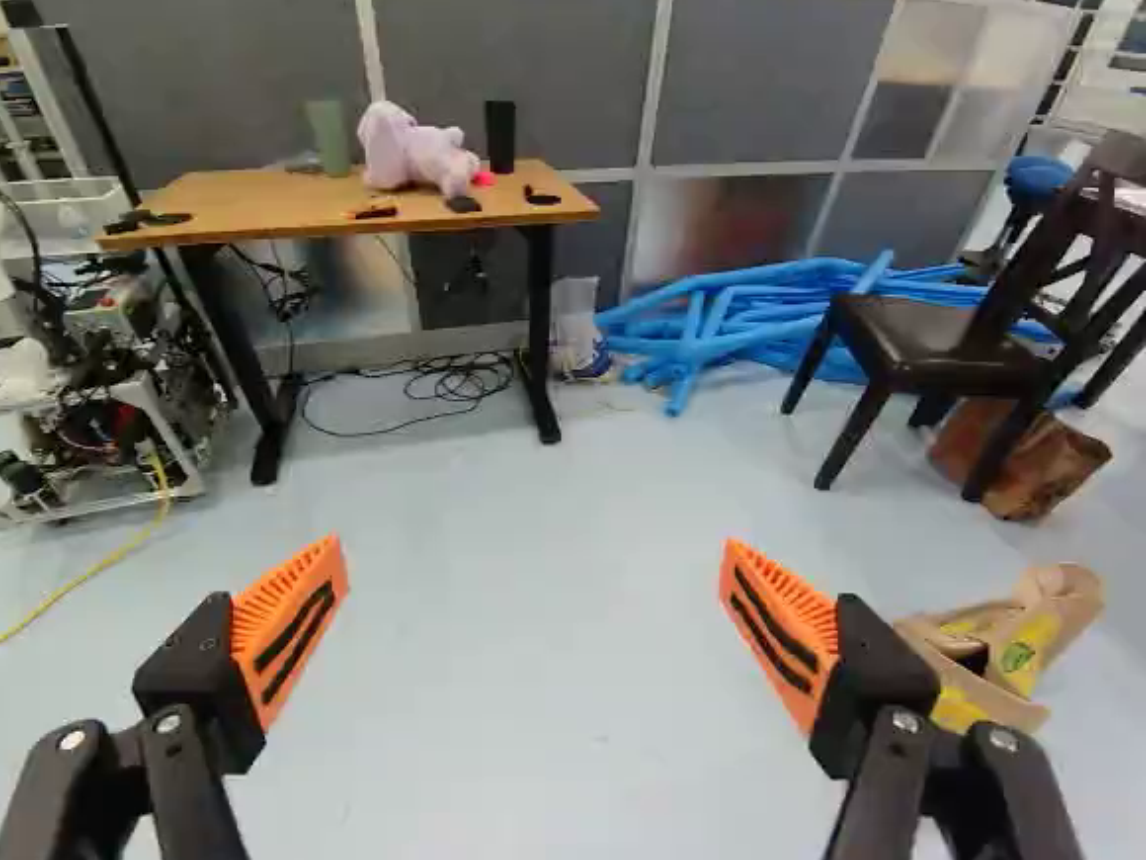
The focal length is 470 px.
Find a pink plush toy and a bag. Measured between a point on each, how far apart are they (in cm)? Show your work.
Pink plush toy: pixel (406, 151), depth ≈ 110.0 cm
Bag: pixel (1056, 457), depth ≈ 117.3 cm
Difference across the image ≈ 178.7 cm
Depth difference = 117.3 - 110.0 = 7.3 cm
Distance = √(difference across the image² + depth difference²) = √(178.7² + 7.3²) = 178.8 cm
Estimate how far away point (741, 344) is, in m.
1.72
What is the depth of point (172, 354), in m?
1.23
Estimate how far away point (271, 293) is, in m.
1.57
